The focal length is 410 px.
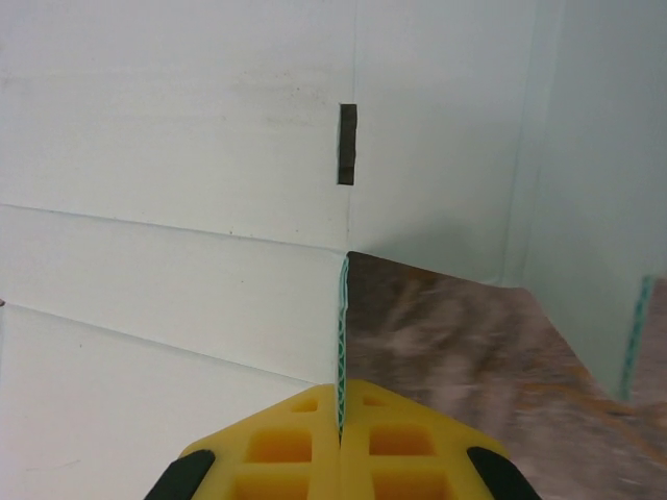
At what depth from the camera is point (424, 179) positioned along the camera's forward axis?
0.392 ft

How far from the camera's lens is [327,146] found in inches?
4.98

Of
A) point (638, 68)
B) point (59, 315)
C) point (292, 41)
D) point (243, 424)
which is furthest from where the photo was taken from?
point (59, 315)

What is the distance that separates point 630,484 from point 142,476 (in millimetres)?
163

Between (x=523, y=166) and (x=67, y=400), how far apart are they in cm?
18.7

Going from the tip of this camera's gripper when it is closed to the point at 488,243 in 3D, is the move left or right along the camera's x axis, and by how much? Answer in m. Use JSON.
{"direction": "right", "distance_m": 0.043}

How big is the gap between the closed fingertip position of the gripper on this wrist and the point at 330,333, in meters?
0.04

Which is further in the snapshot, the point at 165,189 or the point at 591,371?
the point at 165,189

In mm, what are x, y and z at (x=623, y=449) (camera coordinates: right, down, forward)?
(82, 57, 115)

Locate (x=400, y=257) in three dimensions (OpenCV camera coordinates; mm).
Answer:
(20, 2, 125)

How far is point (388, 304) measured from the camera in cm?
13.0

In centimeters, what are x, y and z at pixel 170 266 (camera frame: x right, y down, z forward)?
(-5.9, 0.6, 14.6)

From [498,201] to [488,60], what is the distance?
0.04m

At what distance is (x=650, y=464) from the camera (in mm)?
114

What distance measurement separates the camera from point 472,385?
0.408ft

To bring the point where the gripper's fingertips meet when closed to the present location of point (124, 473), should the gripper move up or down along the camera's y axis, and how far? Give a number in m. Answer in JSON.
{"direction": "down", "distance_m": 0.051}

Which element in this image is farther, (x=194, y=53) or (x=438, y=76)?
(x=194, y=53)

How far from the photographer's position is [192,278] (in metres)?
0.14

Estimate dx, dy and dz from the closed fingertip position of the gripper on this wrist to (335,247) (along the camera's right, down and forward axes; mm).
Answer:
(-1, -36, 36)

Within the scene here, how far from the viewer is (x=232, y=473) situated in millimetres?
58

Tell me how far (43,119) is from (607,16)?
192 millimetres

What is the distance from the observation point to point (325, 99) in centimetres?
12.5

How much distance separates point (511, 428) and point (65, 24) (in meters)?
0.21

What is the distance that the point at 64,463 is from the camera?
0.536 feet

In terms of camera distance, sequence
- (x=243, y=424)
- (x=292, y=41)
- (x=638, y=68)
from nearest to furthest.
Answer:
(x=243, y=424) → (x=638, y=68) → (x=292, y=41)

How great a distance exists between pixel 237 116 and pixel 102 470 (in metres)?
0.15

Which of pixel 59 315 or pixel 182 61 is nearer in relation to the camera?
pixel 182 61
